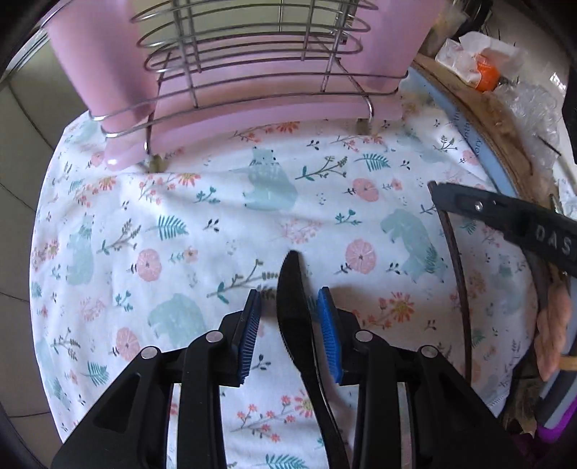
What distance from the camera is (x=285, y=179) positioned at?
0.153 metres

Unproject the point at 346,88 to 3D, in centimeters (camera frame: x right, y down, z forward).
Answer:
(4.7, -12.3, 14.8)

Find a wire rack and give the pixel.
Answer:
(245, 61)

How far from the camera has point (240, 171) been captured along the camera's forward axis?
0.152 meters

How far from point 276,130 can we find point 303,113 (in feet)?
0.102

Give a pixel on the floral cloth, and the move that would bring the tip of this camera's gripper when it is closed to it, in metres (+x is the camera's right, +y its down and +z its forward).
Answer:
(202,202), offset (-0.058, -0.059, 0.010)

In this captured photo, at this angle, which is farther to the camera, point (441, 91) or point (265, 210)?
point (441, 91)

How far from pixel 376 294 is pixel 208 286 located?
103 millimetres

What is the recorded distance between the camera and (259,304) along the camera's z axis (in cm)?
11.6

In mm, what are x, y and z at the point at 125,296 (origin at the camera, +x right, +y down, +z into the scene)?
(-110, 39, 115)

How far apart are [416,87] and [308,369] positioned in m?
0.337

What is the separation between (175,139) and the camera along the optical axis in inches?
5.08

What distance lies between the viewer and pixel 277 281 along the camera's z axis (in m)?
0.128

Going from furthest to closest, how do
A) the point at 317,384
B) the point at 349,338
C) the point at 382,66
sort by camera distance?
1. the point at 382,66
2. the point at 317,384
3. the point at 349,338

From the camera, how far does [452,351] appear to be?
0.114 meters

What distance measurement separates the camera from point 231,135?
164 mm

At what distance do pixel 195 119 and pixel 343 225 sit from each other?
0.127m

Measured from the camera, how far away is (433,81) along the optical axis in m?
0.230

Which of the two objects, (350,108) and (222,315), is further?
(350,108)

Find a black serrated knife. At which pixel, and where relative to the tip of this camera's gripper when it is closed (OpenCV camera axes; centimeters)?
[294, 307], offset (0.3, 0.3, -1.2)
